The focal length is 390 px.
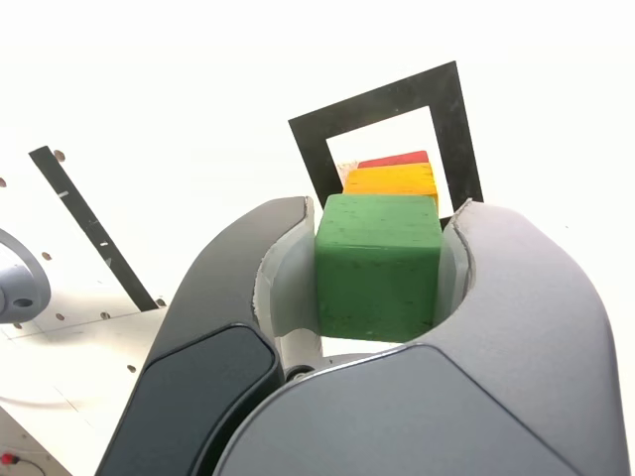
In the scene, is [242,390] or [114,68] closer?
[242,390]

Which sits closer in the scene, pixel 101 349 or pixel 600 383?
pixel 600 383

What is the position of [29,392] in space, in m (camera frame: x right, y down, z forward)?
(-0.328, 0.177, 0.441)

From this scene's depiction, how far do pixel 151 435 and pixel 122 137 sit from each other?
9.66 inches

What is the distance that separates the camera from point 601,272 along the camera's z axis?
0.797 ft

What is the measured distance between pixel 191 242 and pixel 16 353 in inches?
10.97

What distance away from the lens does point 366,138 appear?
0.753 ft

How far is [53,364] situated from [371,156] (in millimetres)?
399

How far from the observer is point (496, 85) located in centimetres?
20.3

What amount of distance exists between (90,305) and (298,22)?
11.72 inches

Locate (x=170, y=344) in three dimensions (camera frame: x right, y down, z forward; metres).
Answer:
(-0.027, 0.020, 0.073)

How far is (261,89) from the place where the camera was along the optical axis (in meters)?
0.227

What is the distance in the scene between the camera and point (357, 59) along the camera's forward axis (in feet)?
0.686

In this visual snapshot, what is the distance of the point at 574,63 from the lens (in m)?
0.192

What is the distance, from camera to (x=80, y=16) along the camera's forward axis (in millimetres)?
225

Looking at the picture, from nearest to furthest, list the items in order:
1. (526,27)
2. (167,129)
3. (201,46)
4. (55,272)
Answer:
1. (526,27)
2. (201,46)
3. (167,129)
4. (55,272)

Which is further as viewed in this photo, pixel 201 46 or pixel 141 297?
pixel 141 297

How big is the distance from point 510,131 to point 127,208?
0.857ft

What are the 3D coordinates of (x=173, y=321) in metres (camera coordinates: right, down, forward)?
(-0.028, 0.017, 0.078)

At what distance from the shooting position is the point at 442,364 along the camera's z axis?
0.059 meters

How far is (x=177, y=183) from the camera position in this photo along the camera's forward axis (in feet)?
0.881

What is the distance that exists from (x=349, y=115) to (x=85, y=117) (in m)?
0.177

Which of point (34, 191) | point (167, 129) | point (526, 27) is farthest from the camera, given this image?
point (34, 191)
